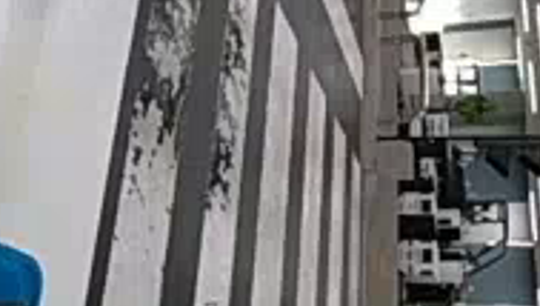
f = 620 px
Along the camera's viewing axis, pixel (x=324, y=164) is 208.9 inches out.
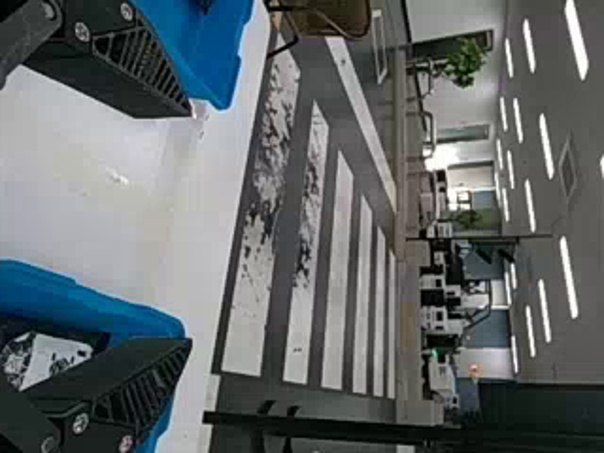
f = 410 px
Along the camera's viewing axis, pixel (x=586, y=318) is 207.6 inches out.
